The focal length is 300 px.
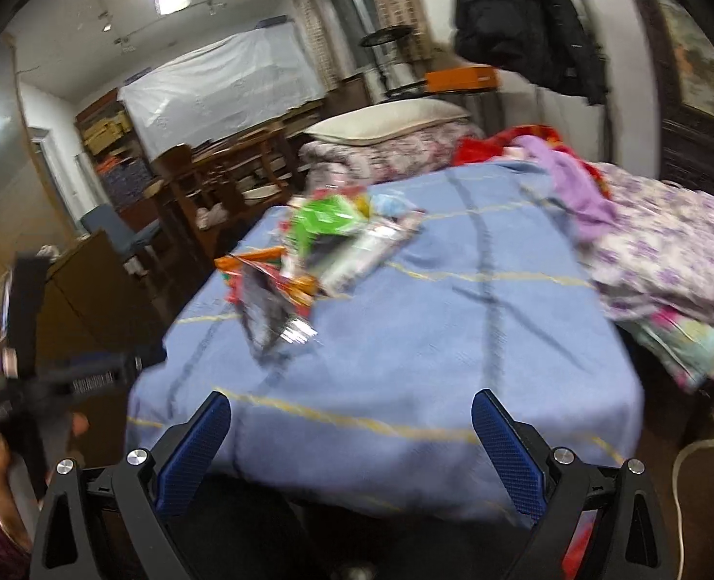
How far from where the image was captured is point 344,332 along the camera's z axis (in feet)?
0.807

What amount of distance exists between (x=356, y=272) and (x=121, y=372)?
23.1 centimetres

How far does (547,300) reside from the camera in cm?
21.0

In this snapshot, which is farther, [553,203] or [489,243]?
[553,203]

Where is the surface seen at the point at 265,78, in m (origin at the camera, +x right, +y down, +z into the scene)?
(-0.955, -2.279, 2.508)

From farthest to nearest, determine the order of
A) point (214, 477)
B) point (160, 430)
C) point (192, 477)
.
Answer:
point (160, 430) → point (214, 477) → point (192, 477)

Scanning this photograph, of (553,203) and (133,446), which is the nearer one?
(133,446)

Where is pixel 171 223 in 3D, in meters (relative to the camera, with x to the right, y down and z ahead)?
(-1.060, -0.400, 1.454)

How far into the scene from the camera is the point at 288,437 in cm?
18.2

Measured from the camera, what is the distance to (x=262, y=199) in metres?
1.146

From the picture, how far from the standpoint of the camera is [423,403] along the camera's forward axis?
178 millimetres

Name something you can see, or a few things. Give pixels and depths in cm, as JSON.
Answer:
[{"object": "dark silvery foil bag", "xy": [267, 314], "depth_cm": 22.5}]

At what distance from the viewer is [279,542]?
198mm

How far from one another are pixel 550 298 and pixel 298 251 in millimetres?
240

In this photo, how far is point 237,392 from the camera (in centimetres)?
21.7

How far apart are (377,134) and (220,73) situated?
2526mm

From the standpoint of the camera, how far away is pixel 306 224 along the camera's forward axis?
0.969 ft
